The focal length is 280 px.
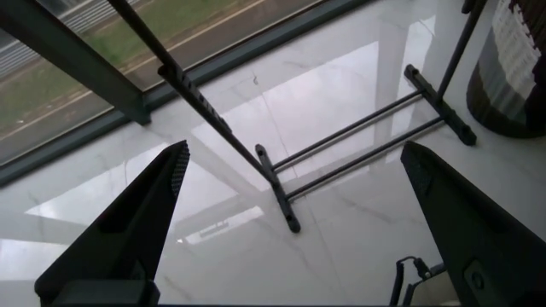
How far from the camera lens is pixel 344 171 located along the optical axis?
102.5 centimetres

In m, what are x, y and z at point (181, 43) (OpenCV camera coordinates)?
(-0.358, -0.448, 1.117)

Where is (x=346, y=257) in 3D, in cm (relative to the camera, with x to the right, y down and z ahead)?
(26.1, 35.1, 93.3)

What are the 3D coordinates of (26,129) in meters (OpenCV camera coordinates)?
(-1.037, -0.103, 1.166)

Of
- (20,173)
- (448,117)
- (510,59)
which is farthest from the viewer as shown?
(20,173)

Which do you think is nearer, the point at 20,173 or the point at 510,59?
the point at 510,59

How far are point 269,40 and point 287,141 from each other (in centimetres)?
46.8

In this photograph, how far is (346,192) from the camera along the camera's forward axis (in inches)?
39.38

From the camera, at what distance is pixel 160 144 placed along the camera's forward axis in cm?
126.6

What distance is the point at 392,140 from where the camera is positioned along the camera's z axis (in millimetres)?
1008

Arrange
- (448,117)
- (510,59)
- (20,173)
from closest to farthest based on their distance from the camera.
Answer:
(510,59), (448,117), (20,173)

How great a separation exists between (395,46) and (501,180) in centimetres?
62.0

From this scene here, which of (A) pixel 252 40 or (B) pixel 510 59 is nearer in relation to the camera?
(B) pixel 510 59

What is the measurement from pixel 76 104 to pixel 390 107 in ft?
4.219

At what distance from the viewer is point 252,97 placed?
47.99 inches

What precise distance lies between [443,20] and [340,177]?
76.0cm

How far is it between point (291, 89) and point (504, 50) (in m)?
0.705

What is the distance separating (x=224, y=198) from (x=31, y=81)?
0.841 metres

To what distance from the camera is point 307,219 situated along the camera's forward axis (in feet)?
3.303

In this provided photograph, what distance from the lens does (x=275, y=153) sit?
43.95 inches

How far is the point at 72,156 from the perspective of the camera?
1365 millimetres

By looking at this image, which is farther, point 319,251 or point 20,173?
point 20,173

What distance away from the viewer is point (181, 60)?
1185 millimetres
